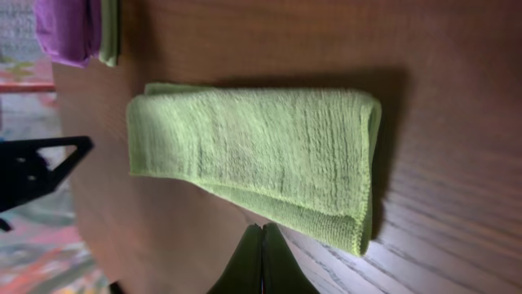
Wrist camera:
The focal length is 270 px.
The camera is 16.3cm above the work surface.
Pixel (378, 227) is 0.0cm above the work surface.
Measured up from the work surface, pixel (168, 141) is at 1.8cm.
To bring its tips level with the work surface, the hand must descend 10.2cm.
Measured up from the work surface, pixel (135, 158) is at 2.9cm.
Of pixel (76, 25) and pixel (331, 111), pixel (331, 111) is lower.
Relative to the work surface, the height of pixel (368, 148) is 1.8cm.
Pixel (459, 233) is 0.0cm above the work surface.
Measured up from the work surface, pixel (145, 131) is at 2.4cm.
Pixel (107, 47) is 1.8cm above the work surface.
